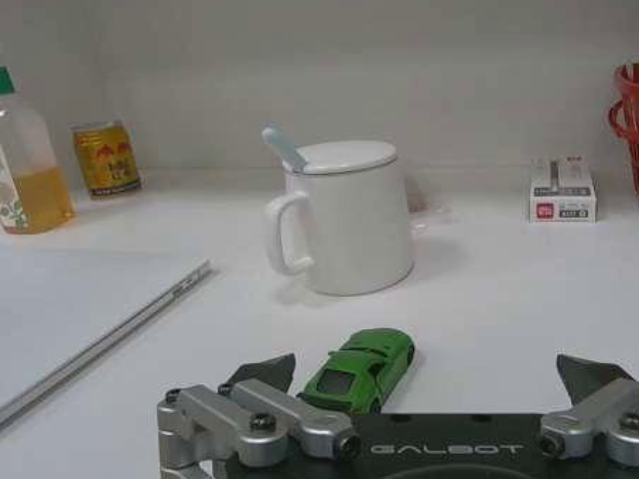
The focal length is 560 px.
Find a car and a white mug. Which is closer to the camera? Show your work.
Car: at (359, 370), depth ≈ 27.6 cm
White mug: at (348, 218), depth ≈ 38.2 cm
Comparison: 27.6 < 38.2
Closer: car
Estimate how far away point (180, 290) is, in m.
0.43
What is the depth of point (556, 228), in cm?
48.5
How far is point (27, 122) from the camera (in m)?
0.58
